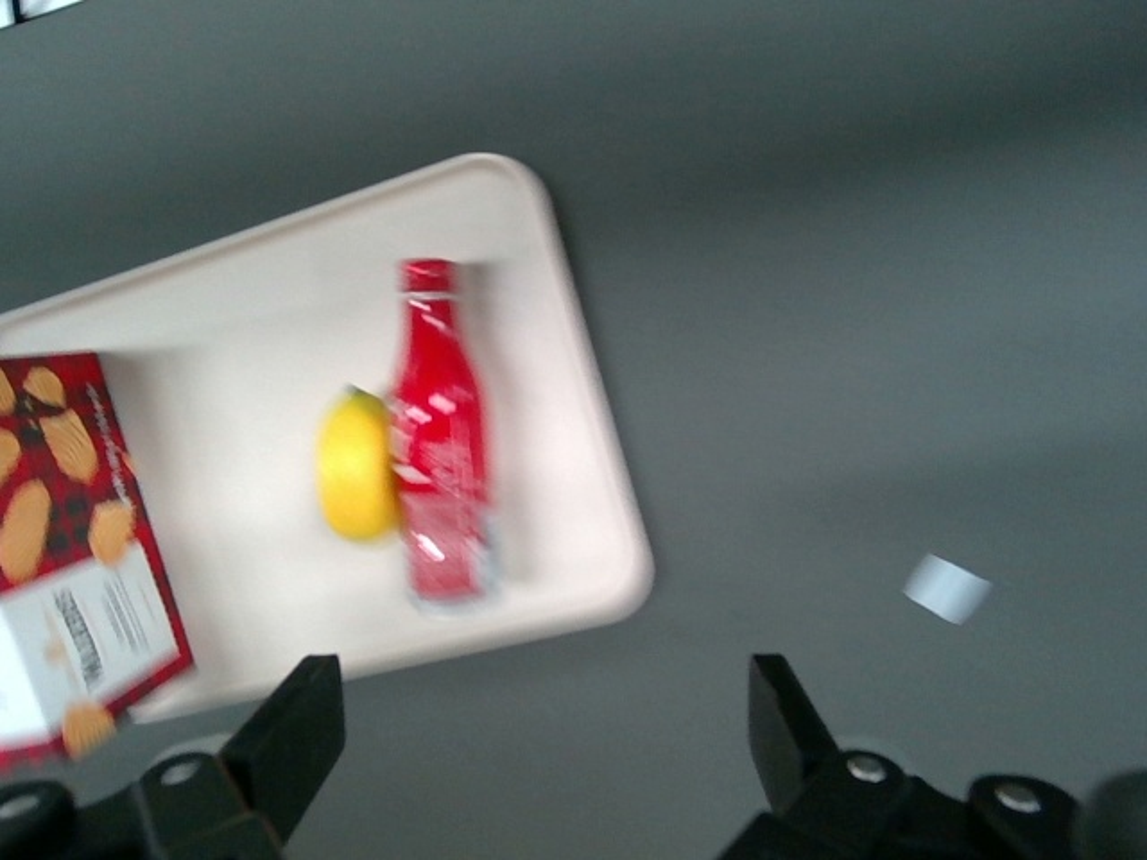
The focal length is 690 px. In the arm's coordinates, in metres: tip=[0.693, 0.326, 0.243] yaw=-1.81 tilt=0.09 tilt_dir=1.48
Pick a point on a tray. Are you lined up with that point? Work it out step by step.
Tray: at (603, 448)
Where the gripper would land: (606, 463)
Gap right in the picture ≈ -0.002 m
Gap up in the picture ≈ 0.008 m
Picture right, in the arm's axes = (cos(yaw), sin(yaw)) = (cos(-1.81), sin(-1.81)) = (-0.237, -0.972)
Picture up, in the arm's axes = (-sin(yaw), cos(yaw)) = (0.972, -0.237)
Move = gap right × picture right + gap up × picture up = -0.002 × (-0.237, -0.972) + 0.008 × (0.972, -0.237) = (0.008, 0.000) m
Target = tip + move = (0.693, 0.326) + (0.008, 0.000) = (0.701, 0.326) m
Length of the move = √(0.008² + 0.000²) = 0.008 m
Lined up (within 0.02 m)? 0.008 < 0.02, so yes
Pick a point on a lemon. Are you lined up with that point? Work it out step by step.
Lemon: at (357, 464)
Where the gripper would land: (606, 463)
Gap right in the picture ≈ -0.128 m
Gap up in the picture ≈ 0.008 m
Picture right, in the arm's axes = (cos(yaw), sin(yaw)) = (cos(-1.81), sin(-1.81)) = (-0.237, -0.972)
Picture up, in the arm's axes = (-sin(yaw), cos(yaw)) = (0.972, -0.237)
Move = gap right × picture right + gap up × picture up = -0.128 × (-0.237, -0.972) + 0.008 × (0.972, -0.237) = (0.038, 0.123) m
Target = tip + move = (0.693, 0.326) + (0.038, 0.123) = (0.731, 0.449) m
Length of the move = √(0.038² + 0.123²) = 0.129 m
Lined up (within 0.02 m)? 0.129 ≥ 0.02, so no
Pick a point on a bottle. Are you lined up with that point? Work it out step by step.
Bottle: at (438, 459)
Where the gripper would land: (606, 463)
Gap right in the picture ≈ -0.085 m
Gap up in the picture ≈ 0.010 m
Picture right, in the arm's axes = (cos(yaw), sin(yaw)) = (cos(-1.81), sin(-1.81)) = (-0.237, -0.972)
Picture up, in the arm's axes = (-sin(yaw), cos(yaw)) = (0.972, -0.237)
Move = gap right × picture right + gap up × picture up = -0.085 × (-0.237, -0.972) + 0.010 × (0.972, -0.237) = (0.030, 0.080) m
Target = tip + move = (0.693, 0.326) + (0.030, 0.080) = (0.723, 0.406) m
Length of the move = √(0.030² + 0.080²) = 0.085 m
Lined up (within 0.02 m)? 0.085 ≥ 0.02, so no
